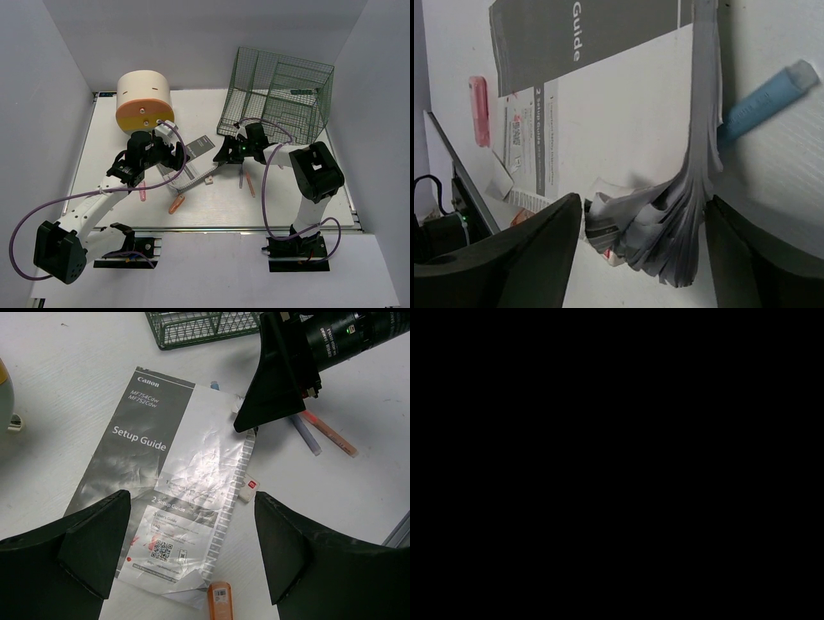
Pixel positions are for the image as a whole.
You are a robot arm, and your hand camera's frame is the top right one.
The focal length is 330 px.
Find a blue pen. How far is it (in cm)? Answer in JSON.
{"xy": [767, 103], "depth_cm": 13.0}
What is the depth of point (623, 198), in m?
0.12
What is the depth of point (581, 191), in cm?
19.3
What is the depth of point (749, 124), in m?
0.14
